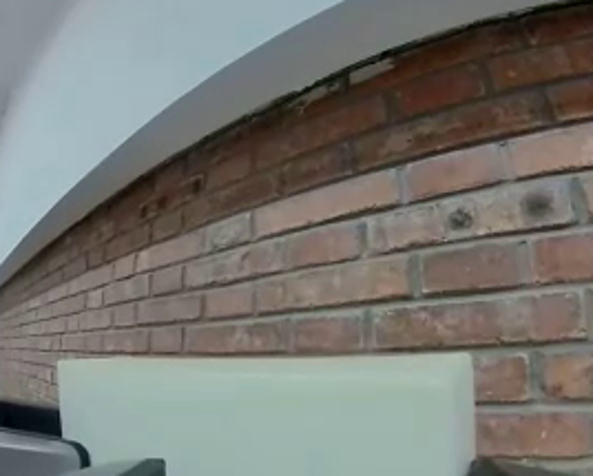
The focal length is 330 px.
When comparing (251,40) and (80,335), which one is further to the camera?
(80,335)

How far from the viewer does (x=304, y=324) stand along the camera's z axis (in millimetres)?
437

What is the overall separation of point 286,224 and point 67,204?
0.641 m

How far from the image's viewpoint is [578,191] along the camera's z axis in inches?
11.27

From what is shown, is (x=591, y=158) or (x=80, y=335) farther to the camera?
(x=80, y=335)

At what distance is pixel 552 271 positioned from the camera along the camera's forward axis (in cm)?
28.5

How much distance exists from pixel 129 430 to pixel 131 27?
0.892m

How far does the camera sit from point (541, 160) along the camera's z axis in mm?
315

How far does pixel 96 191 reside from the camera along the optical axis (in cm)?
73.7

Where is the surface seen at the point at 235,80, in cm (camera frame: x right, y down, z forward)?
(-8.4, -22.0, 45.6)

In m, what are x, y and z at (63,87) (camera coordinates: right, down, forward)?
(-0.778, -0.533, 0.990)

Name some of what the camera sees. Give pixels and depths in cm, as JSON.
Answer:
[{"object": "box", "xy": [286, 474], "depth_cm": 6.9}]

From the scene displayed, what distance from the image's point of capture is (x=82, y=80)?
844 millimetres

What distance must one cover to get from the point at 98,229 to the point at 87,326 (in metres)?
0.283

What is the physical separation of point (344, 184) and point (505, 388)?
0.317m

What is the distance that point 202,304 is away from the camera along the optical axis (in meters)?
0.568

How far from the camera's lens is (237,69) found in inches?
17.13

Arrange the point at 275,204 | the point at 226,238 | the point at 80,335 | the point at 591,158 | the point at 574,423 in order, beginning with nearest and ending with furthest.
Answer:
the point at 574,423 < the point at 591,158 < the point at 275,204 < the point at 226,238 < the point at 80,335
